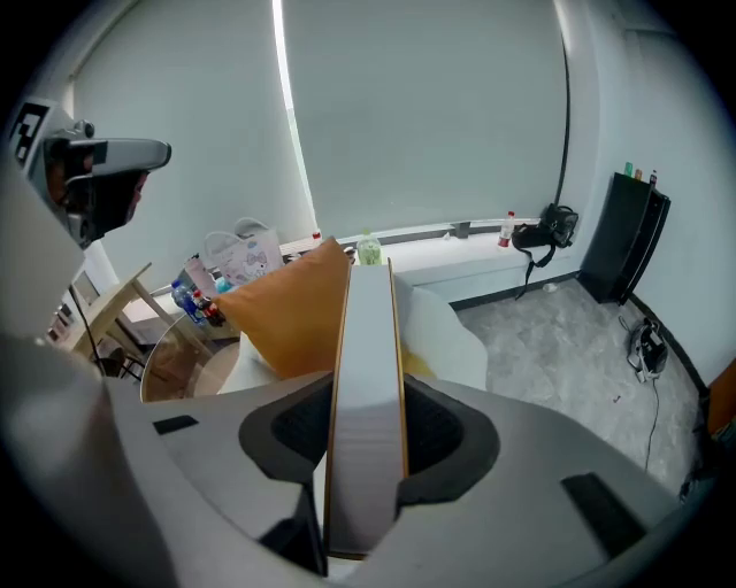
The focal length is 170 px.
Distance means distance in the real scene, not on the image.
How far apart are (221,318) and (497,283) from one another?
1.364 m

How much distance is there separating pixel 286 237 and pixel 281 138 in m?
0.482

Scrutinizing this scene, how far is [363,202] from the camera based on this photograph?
755 millimetres

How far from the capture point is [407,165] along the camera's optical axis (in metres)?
0.677

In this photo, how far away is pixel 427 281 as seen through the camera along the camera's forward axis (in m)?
0.817

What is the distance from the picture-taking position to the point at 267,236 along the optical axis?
0.791 metres

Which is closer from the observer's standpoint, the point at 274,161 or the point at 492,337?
the point at 274,161

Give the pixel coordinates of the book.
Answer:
(366, 369)

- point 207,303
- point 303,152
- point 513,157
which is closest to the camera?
point 207,303

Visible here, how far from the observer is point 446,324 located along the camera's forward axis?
62.3 centimetres

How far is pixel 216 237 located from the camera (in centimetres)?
75.1

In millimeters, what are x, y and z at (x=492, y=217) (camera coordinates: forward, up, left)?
(883, 426, -734)

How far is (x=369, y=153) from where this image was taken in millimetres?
627

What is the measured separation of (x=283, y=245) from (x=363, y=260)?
1.624ft

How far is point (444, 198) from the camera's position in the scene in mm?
787

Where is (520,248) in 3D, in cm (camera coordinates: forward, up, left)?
(80.7, 22.8, -85.6)

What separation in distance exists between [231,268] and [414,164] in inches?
38.41

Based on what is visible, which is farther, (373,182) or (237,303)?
(373,182)
